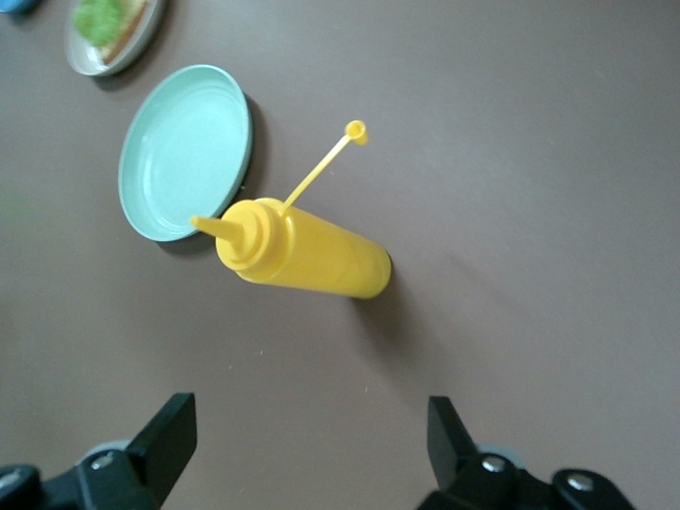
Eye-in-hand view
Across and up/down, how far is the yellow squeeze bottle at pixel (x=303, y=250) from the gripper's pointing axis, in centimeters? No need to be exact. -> left by 1 centimeter, then up by 6 centimeters
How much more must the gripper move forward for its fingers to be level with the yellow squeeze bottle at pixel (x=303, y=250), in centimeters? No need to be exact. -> 7 centimeters
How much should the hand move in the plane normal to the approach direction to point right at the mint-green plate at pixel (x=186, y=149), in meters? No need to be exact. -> left by 0.16 meters / up by 0.15 meters
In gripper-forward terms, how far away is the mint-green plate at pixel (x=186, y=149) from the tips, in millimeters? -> 321 millimeters
